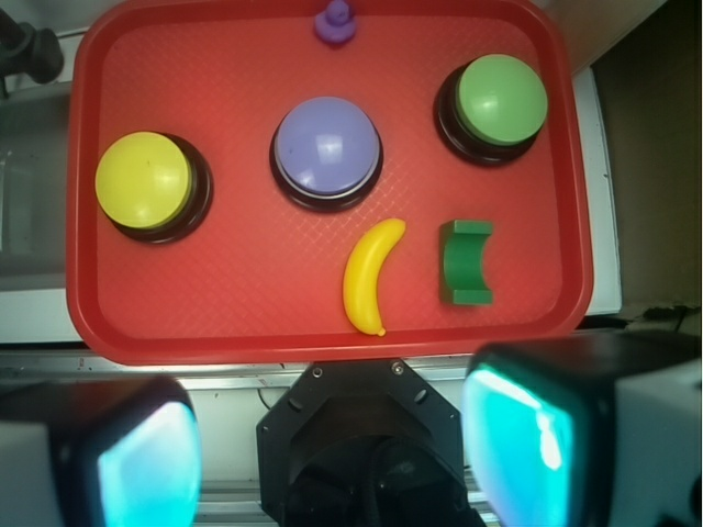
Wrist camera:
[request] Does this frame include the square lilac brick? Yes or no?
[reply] No.
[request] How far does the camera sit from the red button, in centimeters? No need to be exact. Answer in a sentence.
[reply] No red button in view, so I can't say.
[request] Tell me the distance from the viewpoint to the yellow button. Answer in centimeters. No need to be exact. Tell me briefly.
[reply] Roughly 25 cm.
